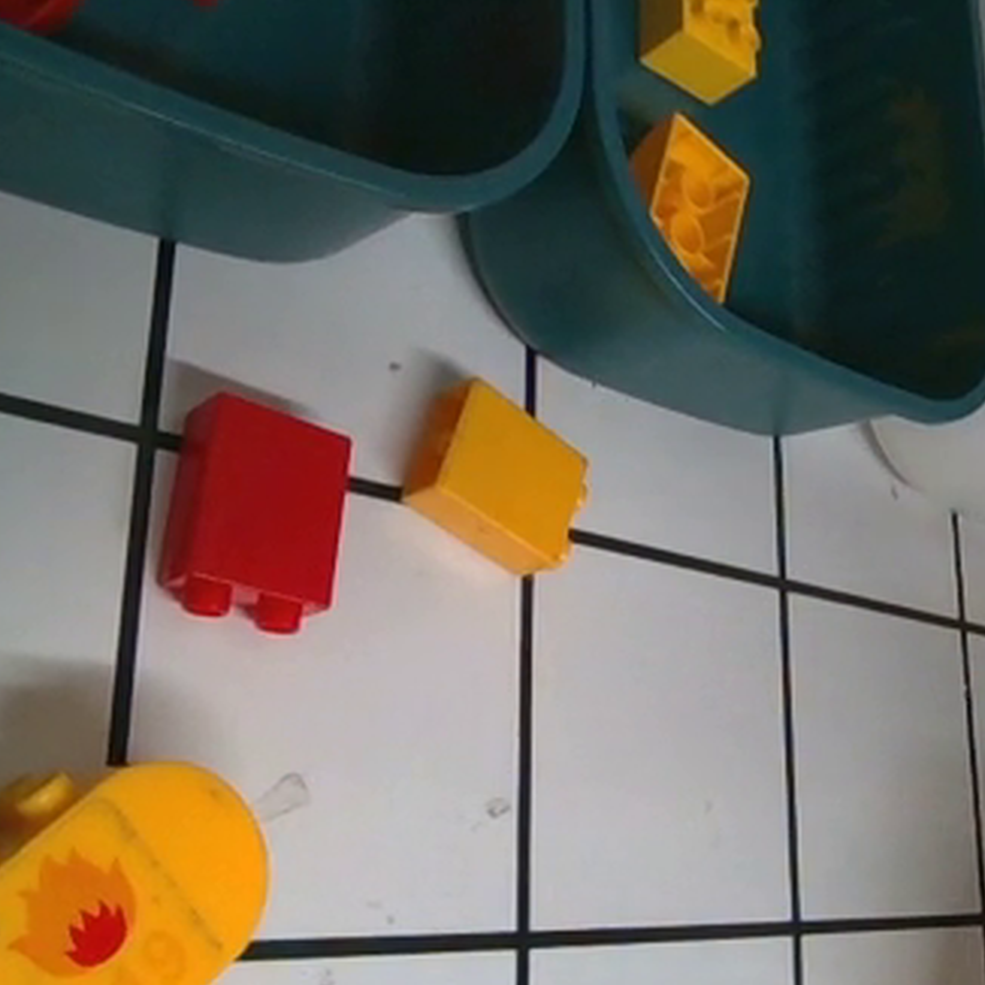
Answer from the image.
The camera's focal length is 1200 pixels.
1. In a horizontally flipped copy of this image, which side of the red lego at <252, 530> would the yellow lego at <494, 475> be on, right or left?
left
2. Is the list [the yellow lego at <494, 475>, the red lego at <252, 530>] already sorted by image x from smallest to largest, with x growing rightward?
no
